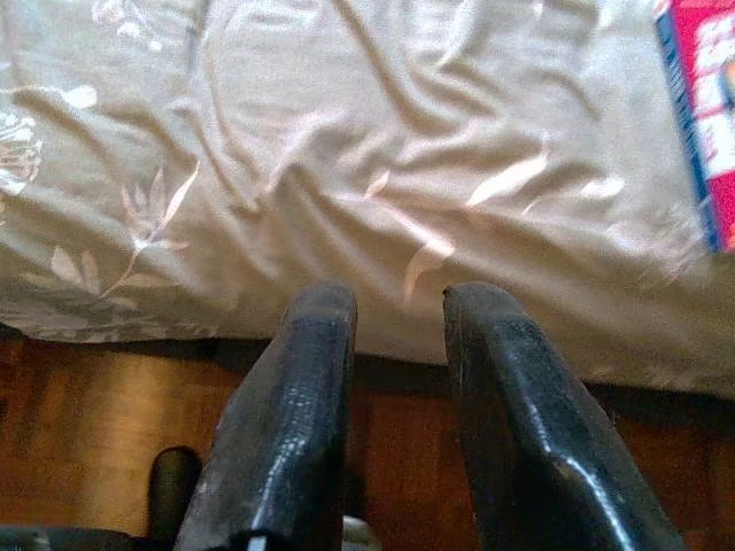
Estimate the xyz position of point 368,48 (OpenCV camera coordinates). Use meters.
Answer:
(0.002, -0.166, 0.338)

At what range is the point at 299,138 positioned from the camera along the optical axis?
0.312 metres

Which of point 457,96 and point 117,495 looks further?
point 117,495

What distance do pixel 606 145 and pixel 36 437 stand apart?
838 mm

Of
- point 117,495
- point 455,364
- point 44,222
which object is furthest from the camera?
point 117,495

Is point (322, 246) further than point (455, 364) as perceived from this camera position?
Yes

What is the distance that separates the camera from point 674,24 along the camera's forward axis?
35.8 centimetres

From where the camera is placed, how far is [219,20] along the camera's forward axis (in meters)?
0.336

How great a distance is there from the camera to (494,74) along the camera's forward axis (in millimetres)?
340

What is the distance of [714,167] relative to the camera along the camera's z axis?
0.316 meters

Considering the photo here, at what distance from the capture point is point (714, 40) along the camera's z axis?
1.139 ft

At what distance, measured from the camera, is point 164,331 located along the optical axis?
0.400m

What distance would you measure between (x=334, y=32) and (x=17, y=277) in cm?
28.7

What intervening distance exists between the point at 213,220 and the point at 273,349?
10.15 inches

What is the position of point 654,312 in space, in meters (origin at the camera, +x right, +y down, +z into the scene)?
(0.212, 0.030, 0.331)

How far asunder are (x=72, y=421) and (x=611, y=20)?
846mm

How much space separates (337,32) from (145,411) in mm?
628

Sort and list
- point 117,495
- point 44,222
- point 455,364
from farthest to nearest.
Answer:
point 117,495, point 44,222, point 455,364

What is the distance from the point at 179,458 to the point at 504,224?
616 millimetres

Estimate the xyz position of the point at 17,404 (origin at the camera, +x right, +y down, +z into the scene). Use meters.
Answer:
(-0.532, 0.205, 0.697)

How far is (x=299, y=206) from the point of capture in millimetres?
305

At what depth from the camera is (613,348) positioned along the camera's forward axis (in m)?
0.360

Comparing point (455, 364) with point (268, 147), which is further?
point (268, 147)
